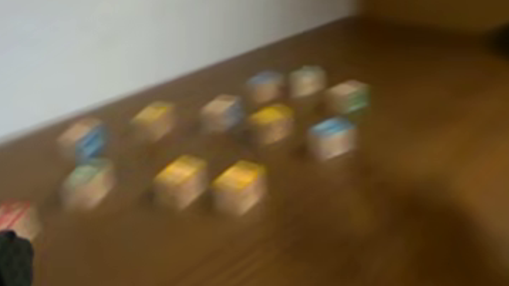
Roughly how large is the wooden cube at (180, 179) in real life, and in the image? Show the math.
Physical size: about 5.1 cm
Edges: (180, 157), (180, 208)
Apparent size = 208 - 157 = 51 px
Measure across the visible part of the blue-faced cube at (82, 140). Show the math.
Physical size: about 5.6 cm
Edges: (60, 148), (106, 132)
Apparent size = sqrt((106 - 60)^2 + (148 - 132)^2) = 49 px
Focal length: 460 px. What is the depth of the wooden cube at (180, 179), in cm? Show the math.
Distance from the camera = focal length * physical size / apparent size = 460 * 5.1 / 51 = 46.0 cm
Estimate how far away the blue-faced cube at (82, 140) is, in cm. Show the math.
Distance from the camera = focal length * physical size / apparent size = 460 * 5.6 / 49 = 52.6 cm
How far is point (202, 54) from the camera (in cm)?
84.6
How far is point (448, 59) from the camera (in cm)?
83.3
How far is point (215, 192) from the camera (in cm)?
45.4
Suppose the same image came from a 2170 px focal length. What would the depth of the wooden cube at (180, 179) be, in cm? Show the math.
Distance from the camera = focal length * physical size / apparent size = 2170 * 5.1 / 51 = 217.0 cm
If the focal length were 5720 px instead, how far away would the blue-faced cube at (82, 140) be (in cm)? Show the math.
Distance from the camera = focal length * physical size / apparent size = 5720 * 5.6 / 49 = 653.7 cm
